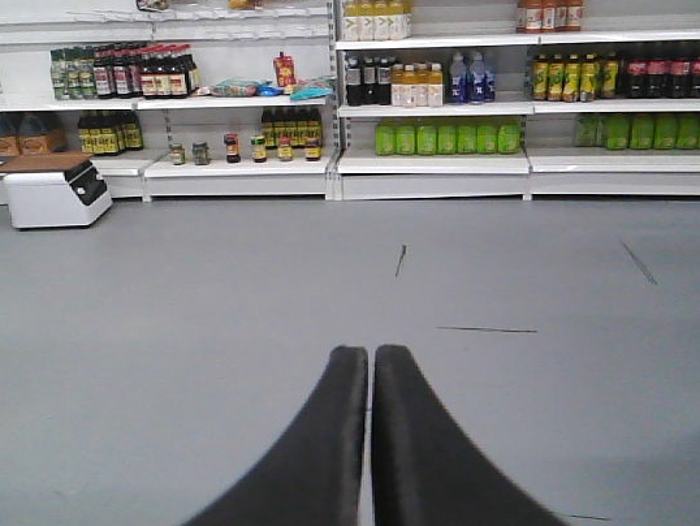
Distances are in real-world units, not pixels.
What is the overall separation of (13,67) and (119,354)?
7.522 ft

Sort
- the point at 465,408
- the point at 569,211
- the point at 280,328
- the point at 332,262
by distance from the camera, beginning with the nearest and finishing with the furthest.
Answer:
the point at 465,408 → the point at 280,328 → the point at 332,262 → the point at 569,211

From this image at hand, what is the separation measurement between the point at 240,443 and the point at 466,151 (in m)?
2.05

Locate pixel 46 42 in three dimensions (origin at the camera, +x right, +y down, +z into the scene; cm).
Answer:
(-157.8, -115.0, 337.8)

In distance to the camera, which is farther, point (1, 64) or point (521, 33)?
point (1, 64)

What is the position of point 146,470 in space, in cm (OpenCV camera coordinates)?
(-45.7, 46.6, 149.9)

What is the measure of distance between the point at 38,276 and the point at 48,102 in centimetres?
124.1

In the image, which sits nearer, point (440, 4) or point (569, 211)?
point (569, 211)

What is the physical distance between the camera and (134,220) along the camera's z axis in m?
3.00

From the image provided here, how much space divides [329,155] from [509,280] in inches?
53.54

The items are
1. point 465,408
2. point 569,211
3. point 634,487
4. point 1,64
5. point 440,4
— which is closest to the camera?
point 634,487

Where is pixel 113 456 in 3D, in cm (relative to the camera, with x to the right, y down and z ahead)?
(-54.8, 44.8, 155.0)

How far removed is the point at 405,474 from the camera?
0.08m

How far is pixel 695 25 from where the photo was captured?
9.743 ft

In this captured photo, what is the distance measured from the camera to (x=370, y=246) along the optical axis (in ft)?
8.49

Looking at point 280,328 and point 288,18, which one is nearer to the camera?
point 280,328

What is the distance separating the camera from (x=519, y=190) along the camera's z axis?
117.93 inches

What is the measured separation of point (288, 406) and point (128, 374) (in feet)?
1.65

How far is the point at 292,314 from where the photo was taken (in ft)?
6.93

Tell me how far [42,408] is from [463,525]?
1.89m

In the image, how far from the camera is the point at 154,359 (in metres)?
1.91

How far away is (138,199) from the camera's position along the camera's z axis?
3259mm

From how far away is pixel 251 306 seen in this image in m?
2.18
